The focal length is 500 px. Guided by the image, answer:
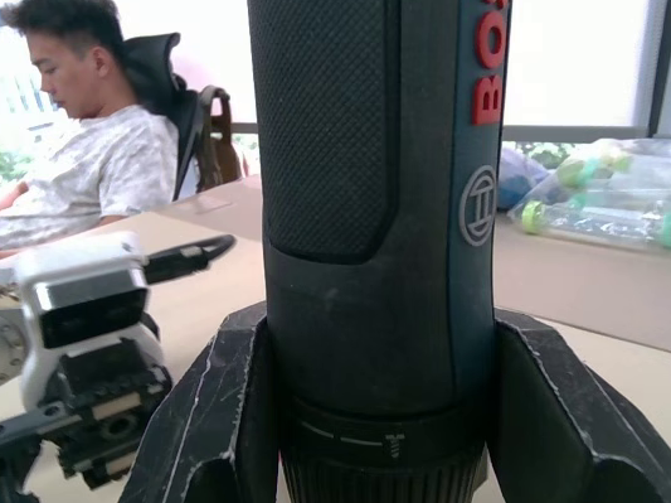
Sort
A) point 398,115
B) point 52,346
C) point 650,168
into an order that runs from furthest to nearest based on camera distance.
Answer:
point 650,168 → point 52,346 → point 398,115

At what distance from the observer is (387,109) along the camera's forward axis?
2.39 inches

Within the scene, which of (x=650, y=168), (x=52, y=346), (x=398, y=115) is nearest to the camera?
(x=398, y=115)

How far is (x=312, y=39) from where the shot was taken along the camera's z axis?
2.43 inches

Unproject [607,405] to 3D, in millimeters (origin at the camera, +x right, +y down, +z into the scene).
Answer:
(34, 19, 61)

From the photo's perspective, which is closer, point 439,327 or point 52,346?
point 439,327

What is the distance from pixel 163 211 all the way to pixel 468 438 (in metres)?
0.79

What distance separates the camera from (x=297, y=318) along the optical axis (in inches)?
2.88

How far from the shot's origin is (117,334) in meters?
0.22

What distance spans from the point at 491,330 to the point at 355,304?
2.4 cm

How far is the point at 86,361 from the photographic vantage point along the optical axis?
211mm

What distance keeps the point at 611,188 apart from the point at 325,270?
56.9 cm

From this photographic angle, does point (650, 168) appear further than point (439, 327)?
Yes

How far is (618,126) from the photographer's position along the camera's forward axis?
833mm

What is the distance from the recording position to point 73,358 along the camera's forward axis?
0.21 meters

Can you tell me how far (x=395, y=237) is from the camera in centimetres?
6.5

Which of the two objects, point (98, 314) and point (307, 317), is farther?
point (98, 314)

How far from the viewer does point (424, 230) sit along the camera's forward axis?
0.07 m

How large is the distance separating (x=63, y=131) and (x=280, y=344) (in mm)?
1271

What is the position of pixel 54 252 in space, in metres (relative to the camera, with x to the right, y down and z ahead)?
(-0.118, 0.001, 0.207)

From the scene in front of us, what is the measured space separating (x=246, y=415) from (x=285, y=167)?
0.03 m

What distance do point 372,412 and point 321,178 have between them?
35mm

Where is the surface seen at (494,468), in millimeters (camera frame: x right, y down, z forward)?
(28, 38, 85)
